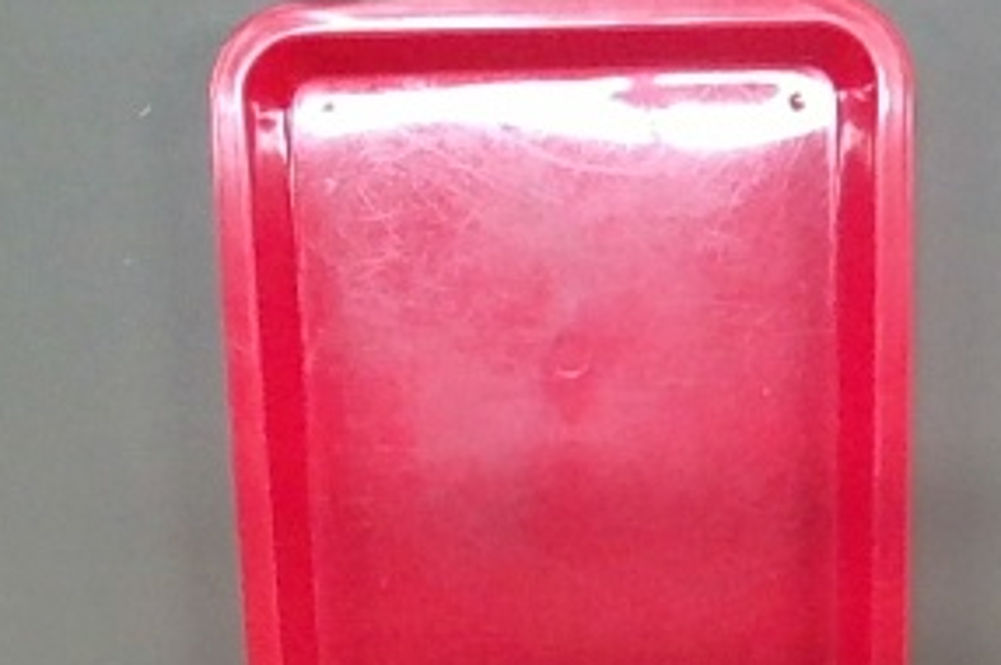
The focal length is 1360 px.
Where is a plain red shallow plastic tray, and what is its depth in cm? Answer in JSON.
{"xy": [565, 253], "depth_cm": 54.6}
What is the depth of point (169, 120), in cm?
54.0
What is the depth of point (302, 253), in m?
0.547
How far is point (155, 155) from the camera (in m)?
0.542
